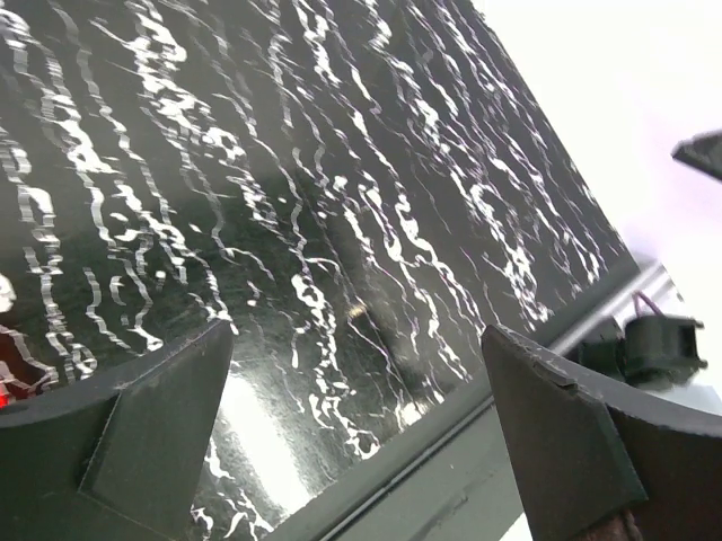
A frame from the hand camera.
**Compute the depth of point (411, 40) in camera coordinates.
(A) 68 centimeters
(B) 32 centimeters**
(A) 68 centimeters

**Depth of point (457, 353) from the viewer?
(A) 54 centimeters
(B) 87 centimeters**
(A) 54 centimeters

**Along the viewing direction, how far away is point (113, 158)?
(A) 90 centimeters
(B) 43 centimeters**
(B) 43 centimeters

